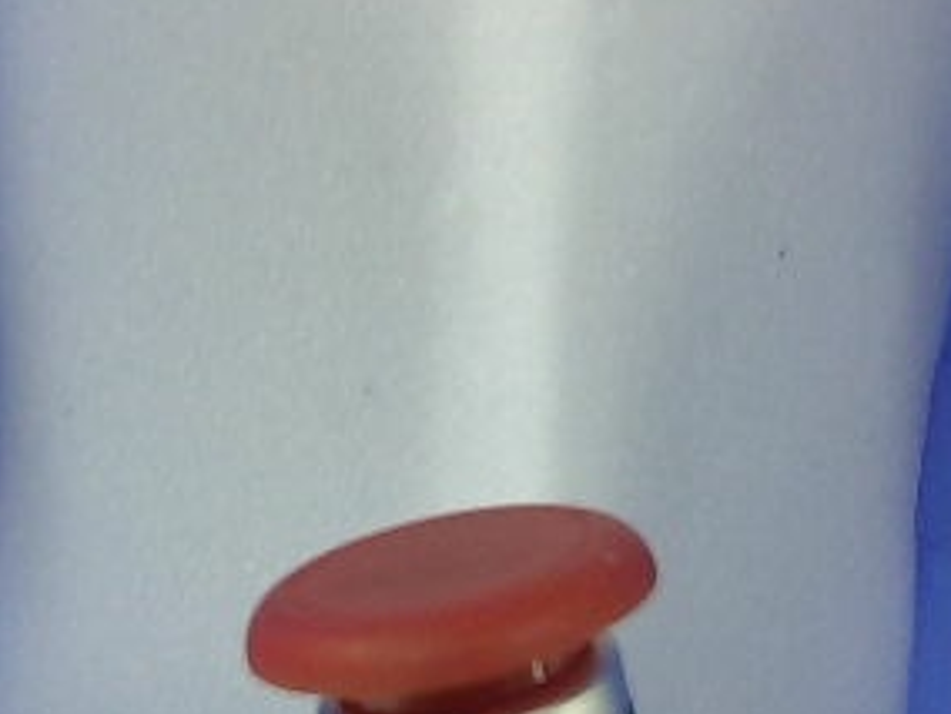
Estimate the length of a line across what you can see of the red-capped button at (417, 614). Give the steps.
Real size ≈ 3.8 cm
Edges: (249, 661), (646, 552)
Apparent size = √((646 − 249)² + (661 − 552)²) = 412 px
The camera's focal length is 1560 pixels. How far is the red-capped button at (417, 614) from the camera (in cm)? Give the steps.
Depth = focal length × real size / apparent size = 1560 × 3.8 / 412 = 14.4 cm
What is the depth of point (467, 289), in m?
0.275
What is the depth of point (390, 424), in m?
0.279
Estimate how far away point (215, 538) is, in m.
0.281
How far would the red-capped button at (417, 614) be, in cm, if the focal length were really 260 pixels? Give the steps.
Depth = focal length × real size / apparent size = 260 × 3.8 / 412 = 2.4 cm
